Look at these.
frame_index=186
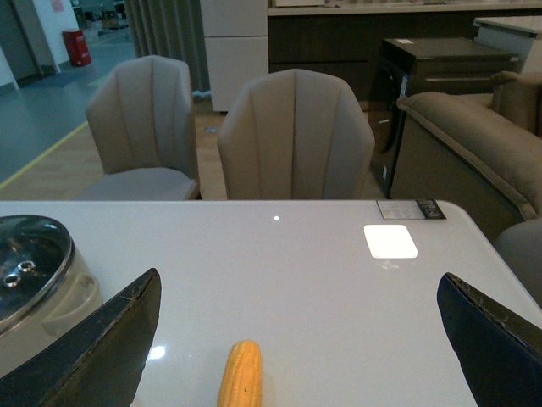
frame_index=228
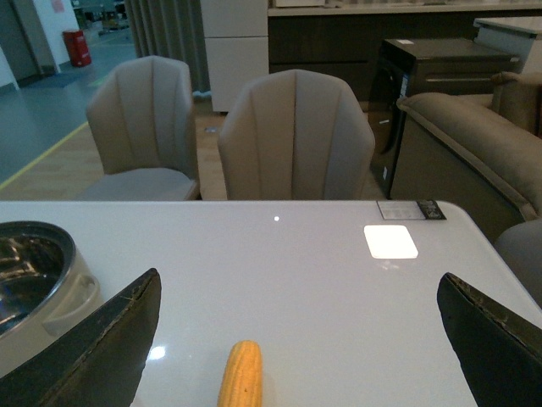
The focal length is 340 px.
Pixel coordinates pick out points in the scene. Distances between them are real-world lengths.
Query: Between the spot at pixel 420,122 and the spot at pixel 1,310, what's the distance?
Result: About 163.0 centimeters, straight-line.
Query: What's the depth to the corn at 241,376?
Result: That's 37.1 centimeters.
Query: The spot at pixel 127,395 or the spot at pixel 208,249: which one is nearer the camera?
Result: That would be the spot at pixel 127,395.
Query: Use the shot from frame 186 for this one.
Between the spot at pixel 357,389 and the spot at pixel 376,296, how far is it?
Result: Roughly 17.1 centimeters.
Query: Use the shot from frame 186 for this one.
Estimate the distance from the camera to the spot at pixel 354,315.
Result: Estimated at 52.2 centimeters.
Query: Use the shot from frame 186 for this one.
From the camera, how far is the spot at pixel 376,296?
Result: It's about 55.5 centimeters away.
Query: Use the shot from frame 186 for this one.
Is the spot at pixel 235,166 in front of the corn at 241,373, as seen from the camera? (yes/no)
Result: no
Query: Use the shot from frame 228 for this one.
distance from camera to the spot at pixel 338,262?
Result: Roughly 62.6 centimeters.
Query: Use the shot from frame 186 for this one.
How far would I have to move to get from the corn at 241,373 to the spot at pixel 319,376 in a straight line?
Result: Around 11.5 centimeters, point to point.
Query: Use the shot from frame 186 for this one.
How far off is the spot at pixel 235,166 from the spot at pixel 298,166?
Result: 21.6 centimeters or so.
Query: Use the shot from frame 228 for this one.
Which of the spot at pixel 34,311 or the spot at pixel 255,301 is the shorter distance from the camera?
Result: That's the spot at pixel 34,311.
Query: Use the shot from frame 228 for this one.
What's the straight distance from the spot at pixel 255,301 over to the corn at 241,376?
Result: 17.9 centimeters
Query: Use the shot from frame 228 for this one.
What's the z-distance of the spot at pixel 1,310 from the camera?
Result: The depth is 47.5 centimeters.
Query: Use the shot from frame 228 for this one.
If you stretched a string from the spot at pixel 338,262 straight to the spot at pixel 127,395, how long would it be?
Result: They're about 57.0 centimeters apart.
